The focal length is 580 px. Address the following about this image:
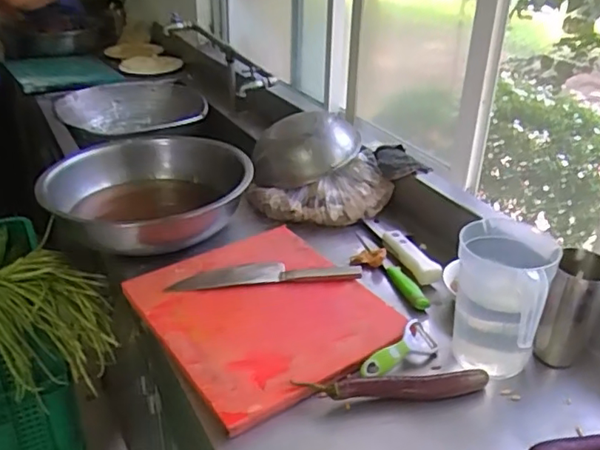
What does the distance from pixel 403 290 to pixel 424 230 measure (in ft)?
0.724

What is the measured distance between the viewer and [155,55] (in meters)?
2.458

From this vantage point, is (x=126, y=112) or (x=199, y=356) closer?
(x=199, y=356)

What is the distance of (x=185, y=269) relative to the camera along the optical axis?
110.0 cm

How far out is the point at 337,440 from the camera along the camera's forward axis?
2.562ft

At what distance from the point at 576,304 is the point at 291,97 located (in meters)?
1.060

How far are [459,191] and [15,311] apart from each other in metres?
0.946

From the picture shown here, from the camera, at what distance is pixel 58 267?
127.3 cm

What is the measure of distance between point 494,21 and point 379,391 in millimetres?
865

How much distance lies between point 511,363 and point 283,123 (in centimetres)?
80.3

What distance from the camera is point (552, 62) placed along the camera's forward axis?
1481 mm

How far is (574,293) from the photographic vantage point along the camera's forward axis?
81.3 cm

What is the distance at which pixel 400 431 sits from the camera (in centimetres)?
79.1

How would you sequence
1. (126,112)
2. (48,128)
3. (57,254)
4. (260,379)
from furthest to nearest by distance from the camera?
(126,112) → (48,128) → (57,254) → (260,379)

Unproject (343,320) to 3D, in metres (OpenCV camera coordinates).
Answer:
(0.072, 0.156, 0.952)

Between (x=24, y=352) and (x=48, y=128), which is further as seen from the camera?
(x=48, y=128)

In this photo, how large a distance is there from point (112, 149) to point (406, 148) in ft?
2.228

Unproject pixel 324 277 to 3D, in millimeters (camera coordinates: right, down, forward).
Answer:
(45, 95, 1054)

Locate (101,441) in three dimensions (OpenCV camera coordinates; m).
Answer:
(-0.614, 0.672, 1.838)

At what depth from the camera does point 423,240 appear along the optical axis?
1.220m

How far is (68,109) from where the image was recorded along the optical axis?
205.2 centimetres

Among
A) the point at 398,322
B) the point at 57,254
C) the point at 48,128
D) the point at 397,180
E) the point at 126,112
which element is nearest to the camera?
the point at 398,322
